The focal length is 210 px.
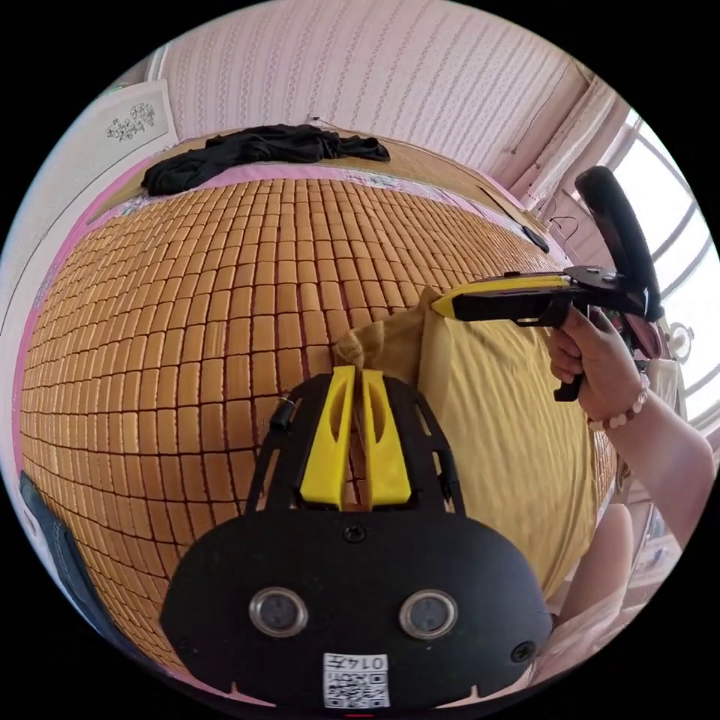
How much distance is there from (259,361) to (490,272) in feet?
1.513

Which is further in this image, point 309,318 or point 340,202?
point 340,202

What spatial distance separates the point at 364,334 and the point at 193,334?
0.627 ft

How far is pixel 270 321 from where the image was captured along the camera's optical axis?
214mm

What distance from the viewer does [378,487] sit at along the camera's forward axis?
64 mm

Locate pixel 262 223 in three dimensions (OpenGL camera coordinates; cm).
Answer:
(-16.6, 23.9, -27.9)

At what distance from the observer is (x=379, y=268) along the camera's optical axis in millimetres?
284

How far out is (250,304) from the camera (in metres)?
0.217

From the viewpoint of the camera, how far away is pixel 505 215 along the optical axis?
0.684 metres

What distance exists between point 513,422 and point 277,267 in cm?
38.1

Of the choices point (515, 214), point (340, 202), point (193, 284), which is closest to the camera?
point (193, 284)

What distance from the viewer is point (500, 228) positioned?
551 mm

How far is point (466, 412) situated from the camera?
0.737 ft

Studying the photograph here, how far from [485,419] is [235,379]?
283 millimetres

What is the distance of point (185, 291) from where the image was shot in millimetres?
203

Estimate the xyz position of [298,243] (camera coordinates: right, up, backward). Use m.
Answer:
(-0.093, 0.183, -0.271)

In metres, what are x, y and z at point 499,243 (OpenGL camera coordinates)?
(0.398, 0.360, -0.470)

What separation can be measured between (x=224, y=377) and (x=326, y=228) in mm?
276

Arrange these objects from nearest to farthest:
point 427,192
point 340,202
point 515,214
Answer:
point 340,202 < point 427,192 < point 515,214

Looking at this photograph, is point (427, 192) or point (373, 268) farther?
point (427, 192)

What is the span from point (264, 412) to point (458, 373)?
8.64 inches

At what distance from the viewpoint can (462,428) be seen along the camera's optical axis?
0.216 metres

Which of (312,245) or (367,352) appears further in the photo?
(312,245)
